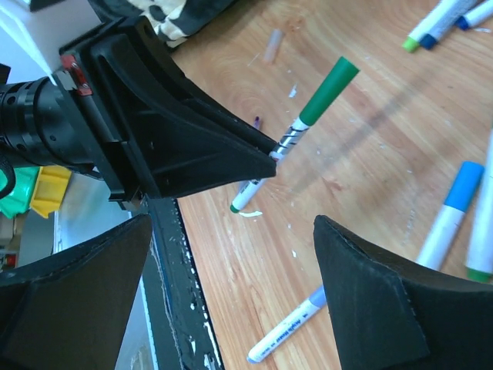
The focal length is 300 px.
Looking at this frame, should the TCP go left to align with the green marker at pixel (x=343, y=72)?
no
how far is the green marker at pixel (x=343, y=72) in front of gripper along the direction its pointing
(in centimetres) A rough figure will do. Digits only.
6
